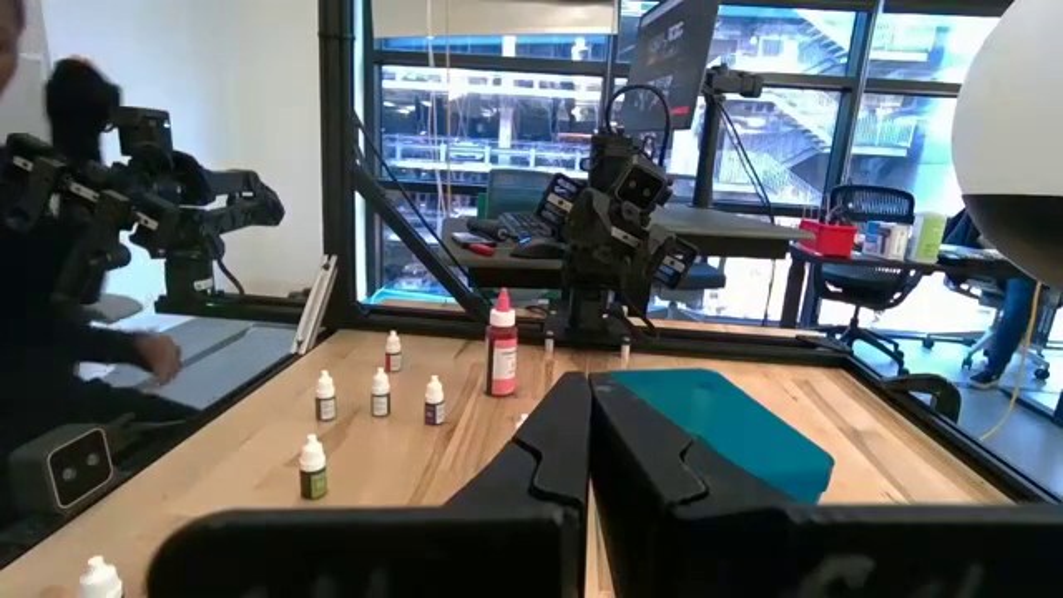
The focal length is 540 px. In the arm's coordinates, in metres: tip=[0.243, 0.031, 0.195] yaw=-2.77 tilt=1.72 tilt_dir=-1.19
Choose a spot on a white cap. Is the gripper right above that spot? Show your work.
White cap: pixel (311, 457)
Spot straight below the gripper: below the image
Error right in the image ≈ -0.174 m
Error up in the image ≈ 0.260 m
Image right, in the arm's axes = (cos(yaw), sin(yaw)) = (cos(-2.77), sin(-2.77)) = (-0.932, -0.363)
Image up, in the arm's axes = (-sin(yaw), cos(yaw)) = (0.363, -0.932)
Move = error right × image right + error up × image up = -0.174 × (-0.932, -0.363) + 0.260 × (0.363, -0.932) = (0.257, -0.179) m
Goal = tip + move = (0.243, 0.031) + (0.257, -0.179) = (0.500, -0.148) m
Distance to move = √(0.257² + (-0.179)²) = 0.313 m
Lined up (within 0.02 m)? 0.313 ≥ 0.02, so no
